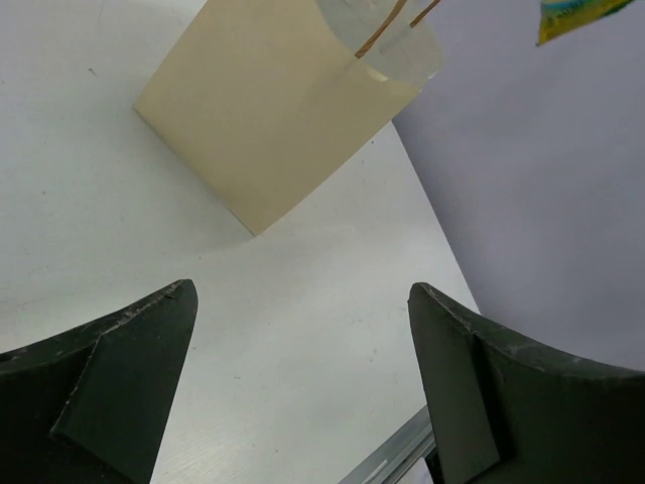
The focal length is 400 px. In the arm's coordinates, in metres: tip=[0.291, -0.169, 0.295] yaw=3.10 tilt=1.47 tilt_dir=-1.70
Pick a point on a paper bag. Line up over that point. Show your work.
Paper bag: at (265, 101)
Going straight down, the gripper lands at: (103, 398)
Offset right in the picture ~ 0.028 m
Offset up in the picture ~ 0.227 m
Picture right, in the arm's axes = (cos(yaw), sin(yaw)) = (cos(3.10), sin(3.10)) = (-0.999, 0.042)
Picture up, in the arm's axes = (-sin(yaw), cos(yaw)) = (-0.042, -0.999)
Move = offset right * picture right + offset up * picture up = 0.028 * (-0.999, 0.042) + 0.227 * (-0.042, -0.999) = (-0.038, -0.226) m
Target = tip + move = (0.291, -0.169) + (-0.038, -0.226) = (0.253, -0.395) m
Length of the move = sqrt((-0.038)**2 + (-0.226)**2) = 0.229 m
Lined up before moving (within 0.02 m)? 0.229 >= 0.02, so no
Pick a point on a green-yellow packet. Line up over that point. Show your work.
Green-yellow packet: at (562, 17)
Going straight down, the gripper lands at: (103, 398)
Offset right in the picture ~ 0.121 m
Offset up in the picture ~ 0.186 m
Picture right, in the arm's axes = (cos(yaw), sin(yaw)) = (cos(3.10), sin(3.10)) = (-0.999, 0.042)
Picture up, in the arm's axes = (-sin(yaw), cos(yaw)) = (-0.042, -0.999)
Move = offset right * picture right + offset up * picture up = 0.121 * (-0.999, 0.042) + 0.186 * (-0.042, -0.999) = (-0.129, -0.181) m
Target = tip + move = (0.291, -0.169) + (-0.129, -0.181) = (0.162, -0.350) m
Length of the move = sqrt((-0.129)**2 + (-0.181)**2) = 0.222 m
Lined up before moving (within 0.02 m)? 0.222 >= 0.02, so no
